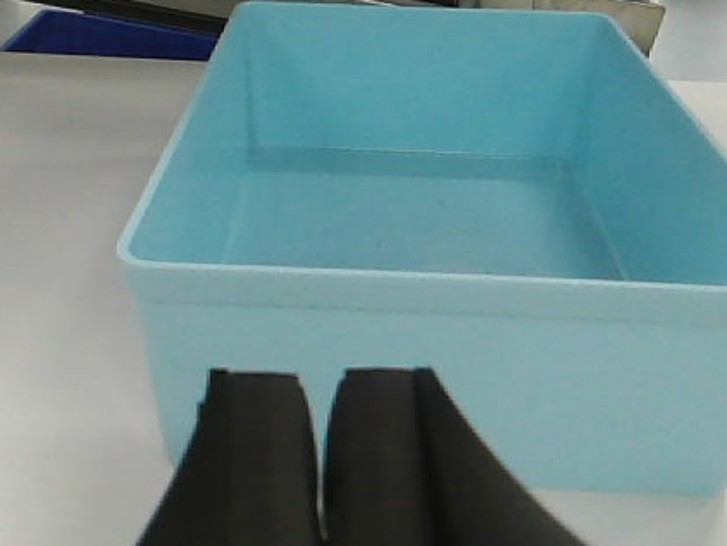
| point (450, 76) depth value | 568 mm |
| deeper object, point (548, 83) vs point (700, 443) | point (548, 83) |
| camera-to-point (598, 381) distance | 322 mm |
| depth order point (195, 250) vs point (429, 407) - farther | point (195, 250) |
